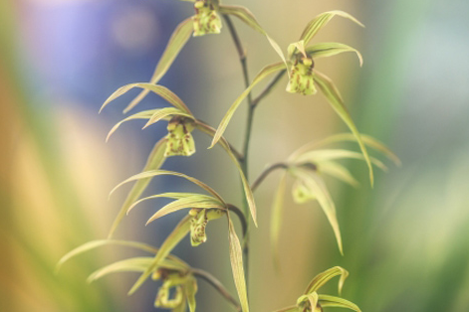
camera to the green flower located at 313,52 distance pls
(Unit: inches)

About 9.3 in

